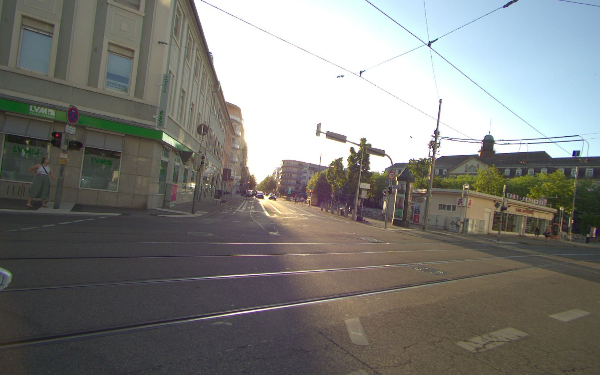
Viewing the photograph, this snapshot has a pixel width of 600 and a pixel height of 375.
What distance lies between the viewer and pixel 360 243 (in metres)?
12.6

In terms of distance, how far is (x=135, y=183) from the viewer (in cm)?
1448

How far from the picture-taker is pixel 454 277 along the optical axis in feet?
26.3

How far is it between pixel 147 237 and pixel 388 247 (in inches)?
334

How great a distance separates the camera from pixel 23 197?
12387 millimetres

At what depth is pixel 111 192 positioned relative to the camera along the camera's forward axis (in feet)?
46.0

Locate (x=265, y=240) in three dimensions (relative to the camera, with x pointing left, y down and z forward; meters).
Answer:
(1.19, 1.43, 10.24)

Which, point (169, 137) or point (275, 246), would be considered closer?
point (275, 246)

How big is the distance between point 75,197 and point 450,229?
30125mm

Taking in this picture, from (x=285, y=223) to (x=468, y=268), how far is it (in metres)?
11.1

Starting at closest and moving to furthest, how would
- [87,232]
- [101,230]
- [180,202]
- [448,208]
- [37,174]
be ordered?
[87,232]
[101,230]
[37,174]
[180,202]
[448,208]

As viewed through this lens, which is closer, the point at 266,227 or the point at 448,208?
the point at 266,227

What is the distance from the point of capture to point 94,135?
1341 centimetres

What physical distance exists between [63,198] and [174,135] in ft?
22.9

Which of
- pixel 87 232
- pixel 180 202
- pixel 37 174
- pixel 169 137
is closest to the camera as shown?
pixel 87 232

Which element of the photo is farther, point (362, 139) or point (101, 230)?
point (362, 139)

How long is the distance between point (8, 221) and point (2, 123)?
5927 mm

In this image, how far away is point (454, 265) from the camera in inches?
393

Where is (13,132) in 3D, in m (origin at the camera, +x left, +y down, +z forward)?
(10.95, -2.33, 11.73)

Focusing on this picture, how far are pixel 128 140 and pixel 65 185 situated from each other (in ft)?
10.1

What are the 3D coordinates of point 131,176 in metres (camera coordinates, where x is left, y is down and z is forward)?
(7.92, -0.88, 14.37)

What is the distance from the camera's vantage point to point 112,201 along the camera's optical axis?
14031mm

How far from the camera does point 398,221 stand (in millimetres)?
28234
